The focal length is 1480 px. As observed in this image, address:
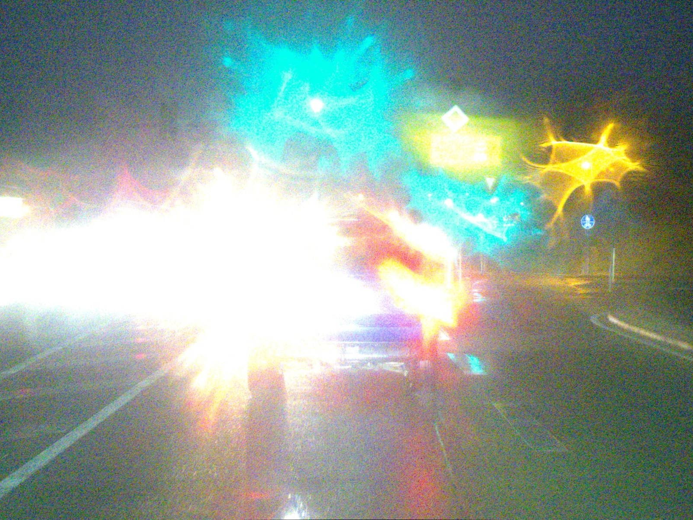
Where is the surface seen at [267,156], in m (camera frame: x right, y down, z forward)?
(-0.70, -0.91, 13.07)

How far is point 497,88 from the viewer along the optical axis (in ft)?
143

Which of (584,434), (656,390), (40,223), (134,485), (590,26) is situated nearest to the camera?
(134,485)

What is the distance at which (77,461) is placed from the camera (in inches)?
387

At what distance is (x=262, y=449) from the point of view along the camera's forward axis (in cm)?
1045

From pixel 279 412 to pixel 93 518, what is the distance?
16.7 ft

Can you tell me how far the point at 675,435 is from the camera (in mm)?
11659

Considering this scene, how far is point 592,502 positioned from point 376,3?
3585 cm

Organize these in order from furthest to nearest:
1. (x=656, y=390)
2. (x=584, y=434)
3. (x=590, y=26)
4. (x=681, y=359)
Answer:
(x=590, y=26) > (x=681, y=359) > (x=656, y=390) > (x=584, y=434)

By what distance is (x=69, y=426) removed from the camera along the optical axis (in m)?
11.8

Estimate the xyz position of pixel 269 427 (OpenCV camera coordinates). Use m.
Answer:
(-0.67, 1.43, 12.75)

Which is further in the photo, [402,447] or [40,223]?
[40,223]

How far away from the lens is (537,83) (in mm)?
43380

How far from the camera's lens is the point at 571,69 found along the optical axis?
43209 mm

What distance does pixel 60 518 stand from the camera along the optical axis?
7.96 metres

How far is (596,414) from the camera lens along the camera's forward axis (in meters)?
13.0

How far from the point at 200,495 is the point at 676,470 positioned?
3.21m

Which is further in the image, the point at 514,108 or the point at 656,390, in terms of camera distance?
the point at 514,108

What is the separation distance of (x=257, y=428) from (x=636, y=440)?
11.1 feet

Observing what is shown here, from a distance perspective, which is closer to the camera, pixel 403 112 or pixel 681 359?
pixel 681 359

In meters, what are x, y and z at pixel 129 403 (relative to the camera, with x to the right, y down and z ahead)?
(-1.96, 1.29, 13.44)

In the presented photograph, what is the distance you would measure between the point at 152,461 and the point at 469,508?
7.69ft

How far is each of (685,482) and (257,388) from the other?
4.54m
